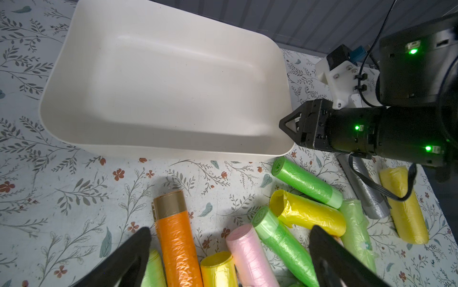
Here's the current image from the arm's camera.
TCP approach distance the flowery table cover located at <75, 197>: 11 centimetres.
lateral and vertical end effector move to the pink roll located at <255, 271>: Right: 4 centimetres / down: 16 centimetres.
the flowery table cover L-R distance from jaws: Left: 22 centimetres.
the light green roll located at <287, 170> lateral side vs the fingertips: Right.
forward gripper travel left to the light green roll located at <287, 170>: 19 centimetres.
the yellow roll located at <296, 210> horizontal side vs hand: Right.
the yellow roll located at <296, 210> approach-axis distance ahead of gripper: 13 centimetres.
